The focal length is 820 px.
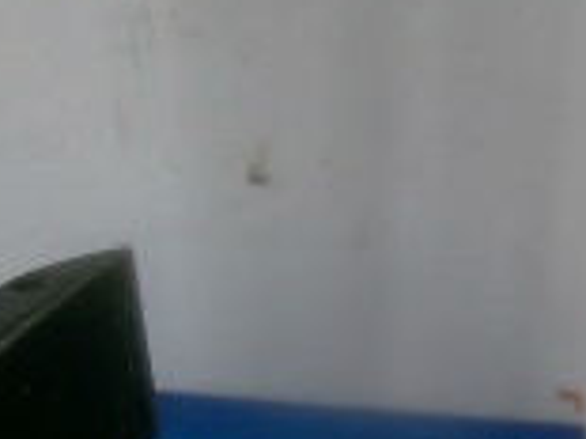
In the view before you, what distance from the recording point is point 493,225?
0.892 feet

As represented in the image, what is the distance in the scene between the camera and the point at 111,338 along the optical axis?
0.312 ft

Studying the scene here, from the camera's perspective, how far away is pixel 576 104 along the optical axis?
25.4cm

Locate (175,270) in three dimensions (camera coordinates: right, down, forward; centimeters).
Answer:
(-4.1, 1.9, 31.3)

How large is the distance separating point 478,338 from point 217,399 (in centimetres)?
10.2

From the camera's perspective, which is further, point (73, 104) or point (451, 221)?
point (73, 104)

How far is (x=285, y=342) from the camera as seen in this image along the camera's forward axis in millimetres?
307

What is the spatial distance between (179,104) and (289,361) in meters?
0.099

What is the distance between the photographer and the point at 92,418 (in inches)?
3.57

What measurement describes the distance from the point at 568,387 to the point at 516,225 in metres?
0.063

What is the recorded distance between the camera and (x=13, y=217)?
1.073 ft

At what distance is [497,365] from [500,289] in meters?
0.029

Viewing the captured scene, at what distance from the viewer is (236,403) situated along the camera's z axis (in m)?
0.315

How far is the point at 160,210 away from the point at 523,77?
0.447 ft

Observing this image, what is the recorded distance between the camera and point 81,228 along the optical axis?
320 millimetres

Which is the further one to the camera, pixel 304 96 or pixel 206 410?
pixel 206 410

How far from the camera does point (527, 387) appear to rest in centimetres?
28.3

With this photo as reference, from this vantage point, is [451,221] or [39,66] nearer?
[451,221]

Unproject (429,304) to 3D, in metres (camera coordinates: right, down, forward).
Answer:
(0.048, 0.030, 0.286)

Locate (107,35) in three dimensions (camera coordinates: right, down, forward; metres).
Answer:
(-0.060, -0.061, 0.298)

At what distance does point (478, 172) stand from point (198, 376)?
0.435 ft
